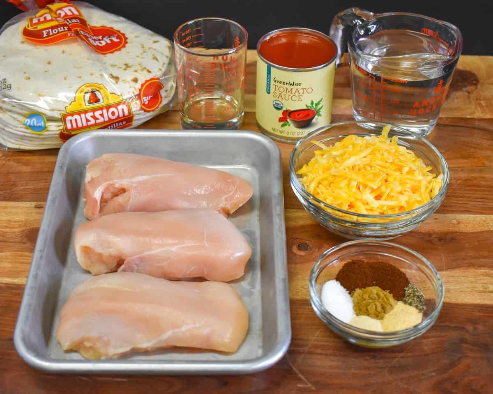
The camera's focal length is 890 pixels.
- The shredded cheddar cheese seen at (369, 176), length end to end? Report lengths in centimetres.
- My estimate is 13.1 centimetres.
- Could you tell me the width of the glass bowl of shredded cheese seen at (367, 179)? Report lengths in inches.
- About 5.7 inches.
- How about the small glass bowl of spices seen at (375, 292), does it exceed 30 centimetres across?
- no
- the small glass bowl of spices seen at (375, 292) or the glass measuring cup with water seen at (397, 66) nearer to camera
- I'd say the small glass bowl of spices.
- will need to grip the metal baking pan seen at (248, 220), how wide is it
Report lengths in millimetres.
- I'd estimate 244 millimetres.
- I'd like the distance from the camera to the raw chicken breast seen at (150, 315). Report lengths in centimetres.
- I'd estimate 73.6 centimetres.
